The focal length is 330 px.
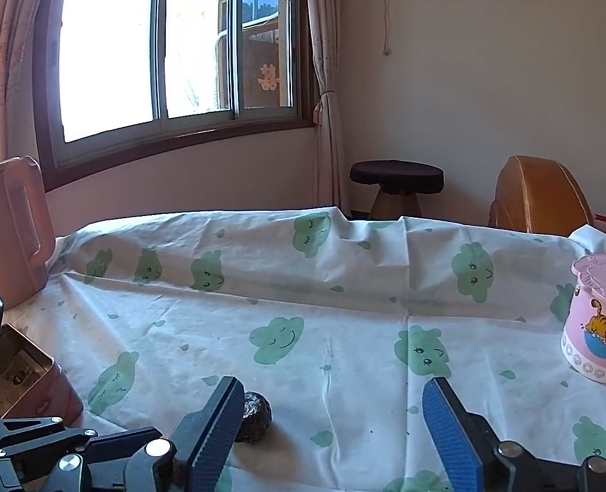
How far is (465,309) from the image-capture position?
28.3cm

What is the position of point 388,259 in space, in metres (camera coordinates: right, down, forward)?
(0.084, 0.012, 0.319)

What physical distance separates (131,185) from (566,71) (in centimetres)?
259.2

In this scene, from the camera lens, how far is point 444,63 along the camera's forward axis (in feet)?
6.206

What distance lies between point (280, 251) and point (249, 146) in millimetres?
1590

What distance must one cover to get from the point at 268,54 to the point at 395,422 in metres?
2.275

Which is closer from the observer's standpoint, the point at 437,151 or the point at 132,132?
the point at 132,132

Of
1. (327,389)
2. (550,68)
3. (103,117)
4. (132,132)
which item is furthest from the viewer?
(550,68)

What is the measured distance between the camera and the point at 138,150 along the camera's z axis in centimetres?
123.6

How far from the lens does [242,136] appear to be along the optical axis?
1.744 metres

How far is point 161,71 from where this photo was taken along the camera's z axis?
4.203 feet

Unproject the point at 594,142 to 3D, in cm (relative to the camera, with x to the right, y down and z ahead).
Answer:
(189.1, -80.5, 146.8)

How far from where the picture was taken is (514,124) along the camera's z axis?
1.775 meters

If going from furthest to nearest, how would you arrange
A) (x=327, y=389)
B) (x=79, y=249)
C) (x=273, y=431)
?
(x=79, y=249)
(x=327, y=389)
(x=273, y=431)

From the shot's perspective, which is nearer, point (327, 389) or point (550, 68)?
point (327, 389)

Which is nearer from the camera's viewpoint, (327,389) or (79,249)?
(327,389)

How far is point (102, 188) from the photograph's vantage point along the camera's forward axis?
1129 mm

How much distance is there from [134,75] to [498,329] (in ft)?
5.271

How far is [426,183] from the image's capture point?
1.816 meters

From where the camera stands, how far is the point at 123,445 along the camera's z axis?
0.139 m

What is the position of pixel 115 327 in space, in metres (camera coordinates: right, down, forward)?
(-0.196, 0.076, 0.293)

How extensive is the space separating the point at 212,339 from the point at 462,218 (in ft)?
7.562

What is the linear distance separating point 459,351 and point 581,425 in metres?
0.123
